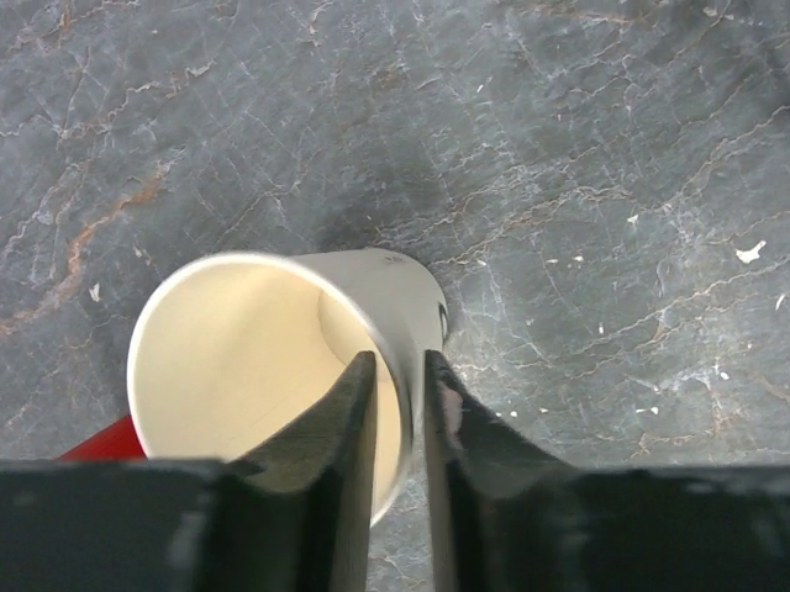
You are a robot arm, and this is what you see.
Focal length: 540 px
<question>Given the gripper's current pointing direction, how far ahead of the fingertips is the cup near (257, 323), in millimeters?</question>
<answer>31 millimeters</answer>
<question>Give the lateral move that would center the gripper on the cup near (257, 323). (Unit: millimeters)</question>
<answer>50 millimeters left</answer>
